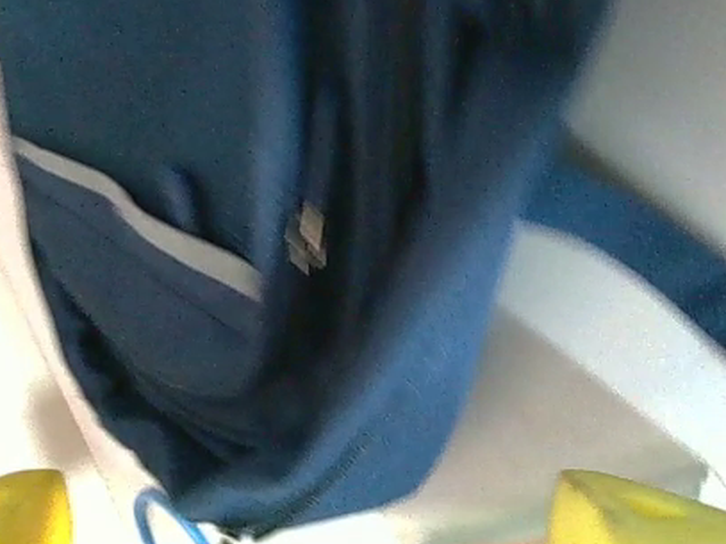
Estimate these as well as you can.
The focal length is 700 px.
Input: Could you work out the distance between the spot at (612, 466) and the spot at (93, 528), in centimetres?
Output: 61.5
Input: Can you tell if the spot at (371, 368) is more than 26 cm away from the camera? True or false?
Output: false
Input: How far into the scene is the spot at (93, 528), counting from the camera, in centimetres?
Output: 69.6
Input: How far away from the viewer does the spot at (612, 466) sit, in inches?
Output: 9.2
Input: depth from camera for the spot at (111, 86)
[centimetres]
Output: 23.5
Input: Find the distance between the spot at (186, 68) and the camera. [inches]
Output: 7.8
